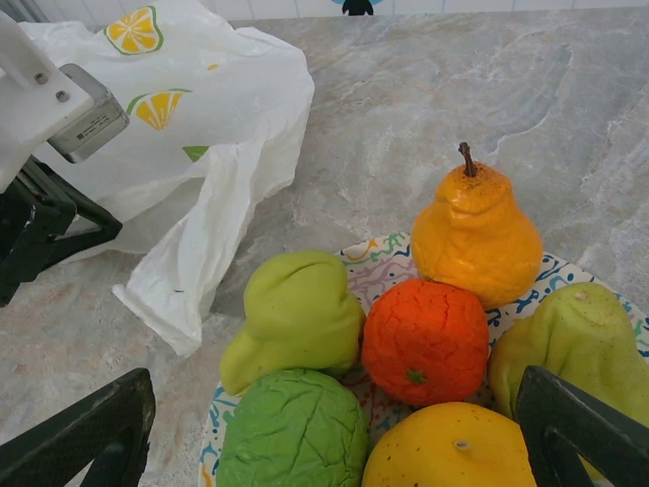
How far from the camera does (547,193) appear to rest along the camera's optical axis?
0.922 feet

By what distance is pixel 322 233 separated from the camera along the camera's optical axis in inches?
11.70

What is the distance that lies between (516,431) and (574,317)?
4.6 centimetres

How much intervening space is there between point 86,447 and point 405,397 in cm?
14.2

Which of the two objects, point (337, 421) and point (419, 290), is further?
point (419, 290)

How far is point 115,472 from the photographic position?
0.264ft

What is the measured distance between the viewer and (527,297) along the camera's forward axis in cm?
23.3

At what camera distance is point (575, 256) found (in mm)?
249

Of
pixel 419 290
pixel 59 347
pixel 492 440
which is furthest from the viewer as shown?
pixel 59 347

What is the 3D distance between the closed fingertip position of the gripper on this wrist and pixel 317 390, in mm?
79

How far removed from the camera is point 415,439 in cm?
14.1

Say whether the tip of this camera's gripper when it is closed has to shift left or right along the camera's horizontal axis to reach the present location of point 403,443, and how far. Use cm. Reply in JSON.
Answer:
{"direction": "right", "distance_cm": 2.5}

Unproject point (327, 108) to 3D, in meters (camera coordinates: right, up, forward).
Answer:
(-0.001, 0.133, 0.387)

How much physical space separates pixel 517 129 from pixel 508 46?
0.415ft

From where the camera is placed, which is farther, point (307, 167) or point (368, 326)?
point (307, 167)

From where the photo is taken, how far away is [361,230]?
11.52 inches

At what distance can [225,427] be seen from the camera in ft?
0.715

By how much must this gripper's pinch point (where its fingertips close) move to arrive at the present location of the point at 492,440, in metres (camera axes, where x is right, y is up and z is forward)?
(0.054, -0.033, 0.040)

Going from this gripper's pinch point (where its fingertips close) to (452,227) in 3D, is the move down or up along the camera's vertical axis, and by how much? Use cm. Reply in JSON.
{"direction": "up", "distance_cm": 4.3}

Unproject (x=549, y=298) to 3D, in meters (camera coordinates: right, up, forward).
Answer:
(0.086, -0.021, 0.153)

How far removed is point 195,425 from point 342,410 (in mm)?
113

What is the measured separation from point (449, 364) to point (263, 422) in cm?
8.1

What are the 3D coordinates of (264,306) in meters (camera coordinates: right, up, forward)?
(-0.030, -0.030, 0.189)

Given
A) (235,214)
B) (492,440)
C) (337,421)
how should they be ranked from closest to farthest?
(492,440), (337,421), (235,214)

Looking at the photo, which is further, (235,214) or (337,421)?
(235,214)

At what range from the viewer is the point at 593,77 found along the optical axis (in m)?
0.342

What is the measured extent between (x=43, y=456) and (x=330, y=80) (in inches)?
16.18
